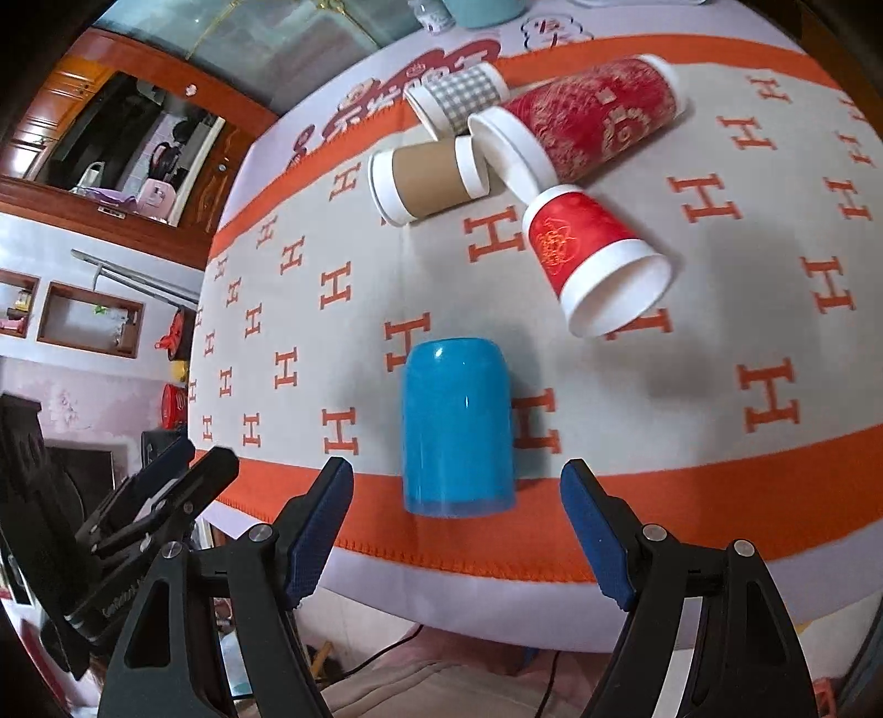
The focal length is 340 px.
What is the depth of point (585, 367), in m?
0.220
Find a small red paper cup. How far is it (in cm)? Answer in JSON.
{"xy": [605, 275], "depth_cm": 15.2}
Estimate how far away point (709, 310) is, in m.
0.181
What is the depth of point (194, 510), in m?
0.119
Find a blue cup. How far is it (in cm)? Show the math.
Pixel: (455, 395)
Endpoints: (454, 338), (460, 517)
Size in the image = √((460 − 454)² + (517 − 338)²) = 179 px
Real size ≈ 10.7 cm
Depth = focal length × real size ÷ size in the image = 340 × 10.7 ÷ 179 = 20.3 cm
